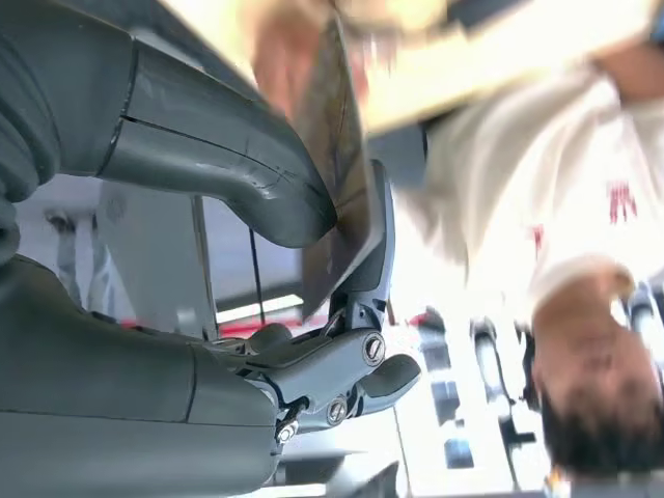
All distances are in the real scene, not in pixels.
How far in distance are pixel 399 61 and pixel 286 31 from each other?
0.153m

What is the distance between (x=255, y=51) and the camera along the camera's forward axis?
422 millimetres

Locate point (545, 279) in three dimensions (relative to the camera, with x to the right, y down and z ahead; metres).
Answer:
(0.367, 0.053, 0.772)

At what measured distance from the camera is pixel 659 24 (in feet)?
1.749

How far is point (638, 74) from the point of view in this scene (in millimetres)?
754

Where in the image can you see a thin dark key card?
(341, 156)

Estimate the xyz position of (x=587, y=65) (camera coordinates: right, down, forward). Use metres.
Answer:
(0.433, -0.311, 0.762)

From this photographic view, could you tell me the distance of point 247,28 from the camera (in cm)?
39.9

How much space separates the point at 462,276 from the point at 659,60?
1.583 feet

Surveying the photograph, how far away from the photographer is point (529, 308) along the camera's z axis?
2.576 feet

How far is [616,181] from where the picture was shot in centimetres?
75.7

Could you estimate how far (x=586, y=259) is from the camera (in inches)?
30.09

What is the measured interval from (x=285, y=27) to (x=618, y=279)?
27.31 inches

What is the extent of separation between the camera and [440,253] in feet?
2.580
